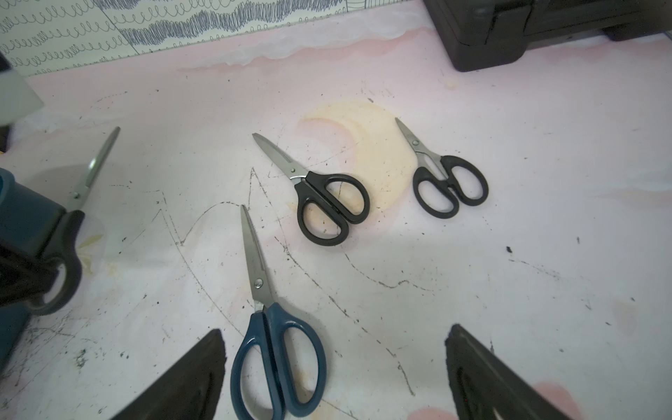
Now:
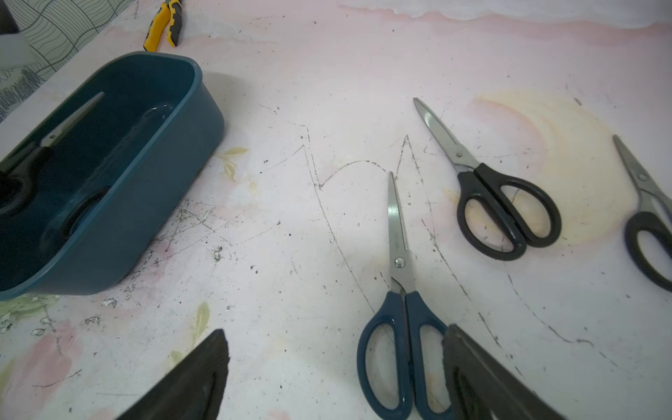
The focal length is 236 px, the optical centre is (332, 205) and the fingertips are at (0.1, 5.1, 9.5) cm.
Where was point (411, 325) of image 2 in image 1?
[272, 335]
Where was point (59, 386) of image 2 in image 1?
out of view
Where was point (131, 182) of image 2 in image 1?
out of view
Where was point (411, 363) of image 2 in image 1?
[275, 371]
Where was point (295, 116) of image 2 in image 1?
[148, 184]
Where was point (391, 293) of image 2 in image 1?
[253, 315]
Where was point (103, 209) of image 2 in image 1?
out of view
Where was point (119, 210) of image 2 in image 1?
out of view
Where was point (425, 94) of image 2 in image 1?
[262, 127]
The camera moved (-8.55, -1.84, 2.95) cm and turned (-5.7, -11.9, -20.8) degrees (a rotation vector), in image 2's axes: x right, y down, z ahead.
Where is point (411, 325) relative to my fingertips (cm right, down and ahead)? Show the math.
Match in image 1: (272, 335)
Lens distortion: small
Without the rotation = (272, 335) rotated by (5.7, 11.9, 20.8) degrees = (289, 283)
Shift in x = 289 - 411 = -122 px
Pixels from centre = 289 - 332 = -43 px
Depth = (focal length * move right - pixels from centre * move ahead) / shift = (236 * (-8.55) - (-43) * 2.95) / (-122) = (-2017.8 - (-126.85)) / (-122) = -1890.95 / (-122) = 15.5 cm
Right of the camera ≈ 5.2 cm
Down from the camera ≈ 7.4 cm
Offset = (right, down, depth) - fingertips = (5.2, 7.4, 15.5) - (0.1, 5.1, 9.5) = (5.1, 2.3, 6.0) cm
Between the fingers? no
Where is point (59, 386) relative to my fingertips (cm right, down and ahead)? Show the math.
Match in image 1: out of view, so can't triangulate
Depth ≈ 19.5 cm
Right of the camera ≈ -22.7 cm
Down from the camera ≈ 14.0 cm
Offset = (right, down, depth) - fingertips = (-22.7, 14.0, 19.5) - (0.1, 5.1, 9.5) = (-22.8, 8.9, 10.0) cm
Between the fingers? no
